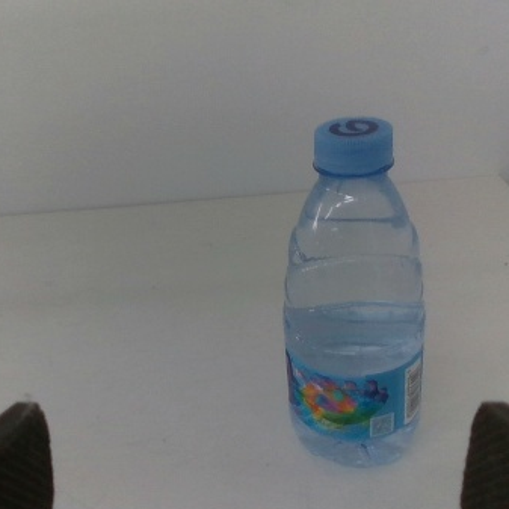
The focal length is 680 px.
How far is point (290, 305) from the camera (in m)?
0.30
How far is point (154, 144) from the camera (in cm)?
62.0
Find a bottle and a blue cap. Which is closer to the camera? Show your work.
Bottle: at (354, 280), depth ~ 28.2 cm
Blue cap: at (354, 138), depth ~ 25.3 cm
Depths: 25.3 < 28.2
Closer to the camera: blue cap
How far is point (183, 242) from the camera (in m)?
0.57
